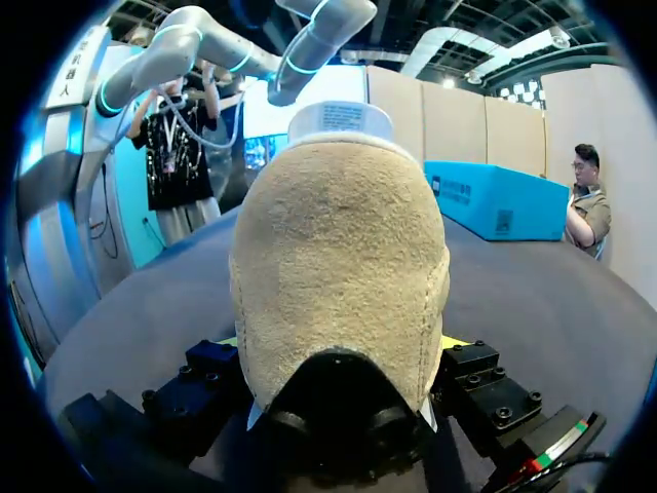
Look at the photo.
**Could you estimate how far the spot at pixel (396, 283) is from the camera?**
0.064 metres

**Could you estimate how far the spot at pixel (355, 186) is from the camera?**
0.063 metres

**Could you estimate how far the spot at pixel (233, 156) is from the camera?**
1.881 metres

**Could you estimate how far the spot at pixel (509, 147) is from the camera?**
1.696 metres

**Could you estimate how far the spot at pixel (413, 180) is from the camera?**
0.068 metres

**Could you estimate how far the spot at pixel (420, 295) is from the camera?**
0.066 metres

